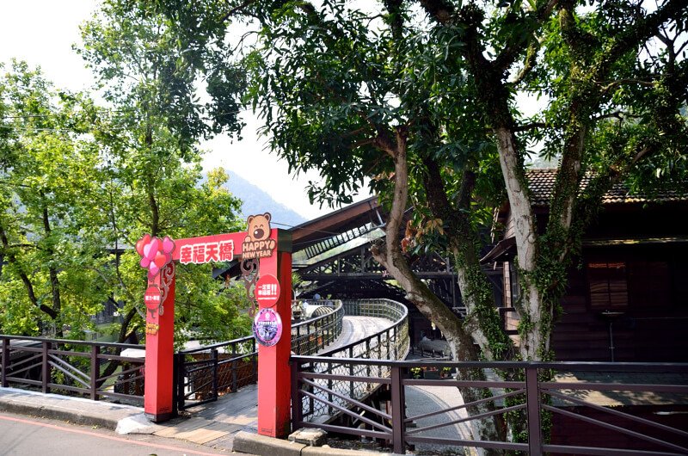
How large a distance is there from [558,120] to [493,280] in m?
17.0

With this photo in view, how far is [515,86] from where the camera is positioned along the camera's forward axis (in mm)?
9242

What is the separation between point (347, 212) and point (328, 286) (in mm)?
9486

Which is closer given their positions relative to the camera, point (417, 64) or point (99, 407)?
point (417, 64)

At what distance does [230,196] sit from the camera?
14336 mm

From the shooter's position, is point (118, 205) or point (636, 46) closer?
point (636, 46)

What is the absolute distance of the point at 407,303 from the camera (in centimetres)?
3116

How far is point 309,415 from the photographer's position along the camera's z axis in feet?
27.0

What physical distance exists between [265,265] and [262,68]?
11.1 ft

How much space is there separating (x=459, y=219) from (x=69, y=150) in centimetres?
1100

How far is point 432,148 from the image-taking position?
22.2 feet

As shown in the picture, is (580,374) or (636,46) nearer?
(636,46)

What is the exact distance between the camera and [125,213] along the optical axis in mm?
13375

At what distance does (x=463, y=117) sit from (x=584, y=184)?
664 centimetres

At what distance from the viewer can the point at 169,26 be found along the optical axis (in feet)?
30.8

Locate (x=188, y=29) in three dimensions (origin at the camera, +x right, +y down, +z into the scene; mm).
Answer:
(-2876, -3673, 8820)

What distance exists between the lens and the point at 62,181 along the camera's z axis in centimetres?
1277

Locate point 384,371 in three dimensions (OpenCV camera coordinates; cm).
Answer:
(104, 366, 1216)

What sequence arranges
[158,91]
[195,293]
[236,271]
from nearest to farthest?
1. [158,91]
2. [195,293]
3. [236,271]

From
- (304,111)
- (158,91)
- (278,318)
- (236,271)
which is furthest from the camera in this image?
(236,271)

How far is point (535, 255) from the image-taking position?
6.83 metres

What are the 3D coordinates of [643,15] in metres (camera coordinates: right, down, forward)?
(4.64, -3.29, 7.36)

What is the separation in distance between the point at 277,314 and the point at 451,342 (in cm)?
309
